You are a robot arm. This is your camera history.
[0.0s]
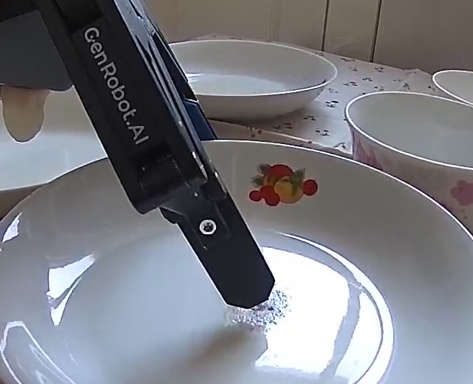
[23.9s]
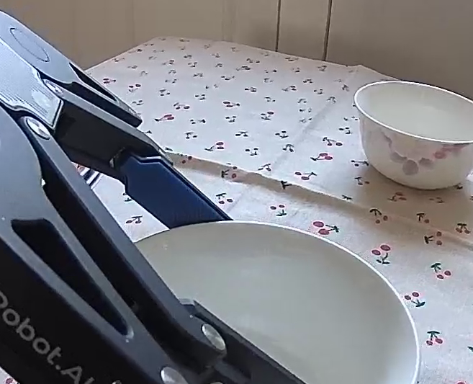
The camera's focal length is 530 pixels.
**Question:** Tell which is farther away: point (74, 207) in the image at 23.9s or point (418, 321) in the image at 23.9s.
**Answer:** Point (418, 321) in the image at 23.9s

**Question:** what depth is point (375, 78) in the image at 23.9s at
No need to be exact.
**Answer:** 59cm

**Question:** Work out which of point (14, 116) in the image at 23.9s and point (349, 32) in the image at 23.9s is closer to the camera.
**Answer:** Point (14, 116) in the image at 23.9s

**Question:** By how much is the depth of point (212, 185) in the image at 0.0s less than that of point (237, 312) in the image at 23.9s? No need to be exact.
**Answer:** 3cm

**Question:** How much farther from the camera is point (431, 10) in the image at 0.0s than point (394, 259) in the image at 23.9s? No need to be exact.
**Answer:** 45cm

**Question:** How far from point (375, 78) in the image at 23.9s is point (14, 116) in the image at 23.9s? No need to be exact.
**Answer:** 52cm

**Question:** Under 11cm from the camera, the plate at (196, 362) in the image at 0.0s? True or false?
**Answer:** False

